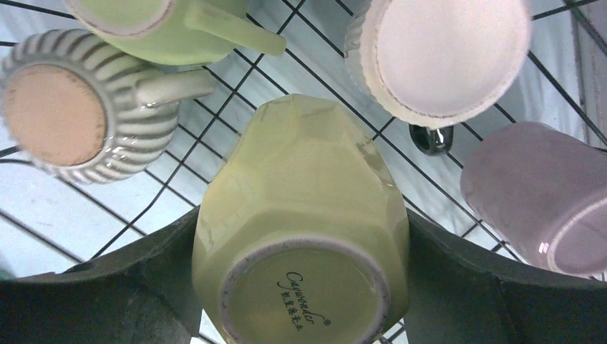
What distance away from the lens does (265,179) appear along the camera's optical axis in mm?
90

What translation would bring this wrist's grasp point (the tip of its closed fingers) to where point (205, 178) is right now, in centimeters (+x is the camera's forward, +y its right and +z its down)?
(13.7, -9.2, -1.1)

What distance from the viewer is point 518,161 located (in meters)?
0.21

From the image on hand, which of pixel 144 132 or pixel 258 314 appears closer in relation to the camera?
pixel 258 314

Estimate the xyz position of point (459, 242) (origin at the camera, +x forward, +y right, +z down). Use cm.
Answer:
(9.4, 4.7, 2.2)

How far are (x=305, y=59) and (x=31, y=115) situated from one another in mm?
185

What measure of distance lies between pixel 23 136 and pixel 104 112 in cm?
5.1

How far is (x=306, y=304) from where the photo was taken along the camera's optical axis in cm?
8.8

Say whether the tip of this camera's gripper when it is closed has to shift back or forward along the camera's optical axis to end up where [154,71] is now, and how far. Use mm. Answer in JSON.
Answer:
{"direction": "forward", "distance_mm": 46}

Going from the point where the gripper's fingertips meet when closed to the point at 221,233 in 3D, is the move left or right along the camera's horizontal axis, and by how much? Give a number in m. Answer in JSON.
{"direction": "left", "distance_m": 0.022}

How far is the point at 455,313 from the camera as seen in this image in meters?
0.08

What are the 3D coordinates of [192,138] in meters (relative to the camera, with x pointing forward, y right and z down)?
(0.268, -0.099, -0.029)

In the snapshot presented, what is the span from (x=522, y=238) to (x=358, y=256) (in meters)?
0.18

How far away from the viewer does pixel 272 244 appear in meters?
0.08

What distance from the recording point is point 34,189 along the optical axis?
0.982ft

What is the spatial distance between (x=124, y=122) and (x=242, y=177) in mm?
132

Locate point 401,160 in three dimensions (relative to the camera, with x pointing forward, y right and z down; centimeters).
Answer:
(28.7, 8.8, -1.1)

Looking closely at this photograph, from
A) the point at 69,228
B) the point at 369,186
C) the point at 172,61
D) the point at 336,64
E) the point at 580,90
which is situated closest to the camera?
the point at 369,186

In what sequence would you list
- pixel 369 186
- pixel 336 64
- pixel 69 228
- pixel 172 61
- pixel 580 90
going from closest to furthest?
pixel 369 186 → pixel 172 61 → pixel 336 64 → pixel 580 90 → pixel 69 228

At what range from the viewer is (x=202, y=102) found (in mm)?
260

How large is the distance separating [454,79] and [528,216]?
109mm

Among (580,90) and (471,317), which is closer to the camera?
(471,317)

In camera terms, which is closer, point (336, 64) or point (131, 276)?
point (131, 276)

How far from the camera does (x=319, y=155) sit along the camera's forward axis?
0.10m

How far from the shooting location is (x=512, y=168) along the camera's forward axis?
0.22 m

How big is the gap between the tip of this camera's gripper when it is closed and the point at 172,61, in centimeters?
11.9

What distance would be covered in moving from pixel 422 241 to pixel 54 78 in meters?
0.21
